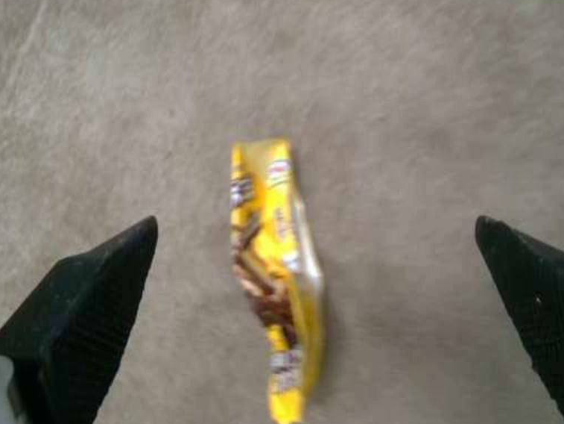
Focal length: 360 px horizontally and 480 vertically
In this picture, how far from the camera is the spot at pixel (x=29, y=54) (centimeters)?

~47.1 centimeters.

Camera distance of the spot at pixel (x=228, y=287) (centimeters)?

~33.7 centimeters.

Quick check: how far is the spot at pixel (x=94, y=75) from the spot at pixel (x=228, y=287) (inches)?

~10.6 inches.

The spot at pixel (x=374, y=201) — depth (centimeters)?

~34.0 centimeters.

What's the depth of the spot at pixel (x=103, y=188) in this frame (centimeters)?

~39.1 centimeters.

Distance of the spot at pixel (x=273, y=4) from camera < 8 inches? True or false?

False.

